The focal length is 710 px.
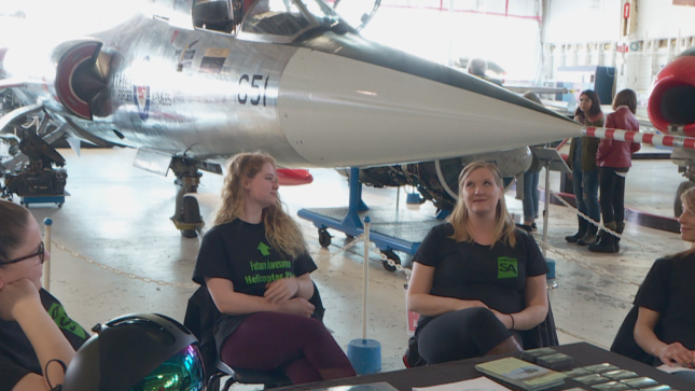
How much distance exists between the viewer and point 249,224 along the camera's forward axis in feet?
9.83

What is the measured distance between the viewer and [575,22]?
77.6 feet

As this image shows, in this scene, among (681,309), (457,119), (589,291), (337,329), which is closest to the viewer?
(681,309)

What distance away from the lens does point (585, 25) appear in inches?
912

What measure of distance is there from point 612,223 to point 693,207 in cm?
423

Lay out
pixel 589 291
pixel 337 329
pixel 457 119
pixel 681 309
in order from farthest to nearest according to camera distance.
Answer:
pixel 589 291, pixel 337 329, pixel 457 119, pixel 681 309

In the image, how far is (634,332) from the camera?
9.10ft

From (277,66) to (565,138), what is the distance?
167 centimetres

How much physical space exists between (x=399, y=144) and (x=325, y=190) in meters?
7.28

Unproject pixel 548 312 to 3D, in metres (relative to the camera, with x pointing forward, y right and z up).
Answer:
(3.09, 0.88, -0.51)

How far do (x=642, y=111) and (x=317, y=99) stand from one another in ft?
52.7

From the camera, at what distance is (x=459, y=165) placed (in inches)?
217

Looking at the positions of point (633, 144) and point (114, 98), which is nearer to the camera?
point (114, 98)

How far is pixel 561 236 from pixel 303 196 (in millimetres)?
3976

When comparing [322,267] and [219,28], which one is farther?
[322,267]

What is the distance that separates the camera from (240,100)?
4.26m

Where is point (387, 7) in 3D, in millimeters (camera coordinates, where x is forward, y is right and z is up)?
(21903, 1245, 5887)

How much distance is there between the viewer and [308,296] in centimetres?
304

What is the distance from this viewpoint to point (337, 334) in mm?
4302

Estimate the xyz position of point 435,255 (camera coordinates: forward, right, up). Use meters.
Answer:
(3.04, 0.38, -0.26)

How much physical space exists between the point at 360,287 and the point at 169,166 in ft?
5.88

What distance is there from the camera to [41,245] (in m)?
1.73

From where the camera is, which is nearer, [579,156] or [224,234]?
[224,234]
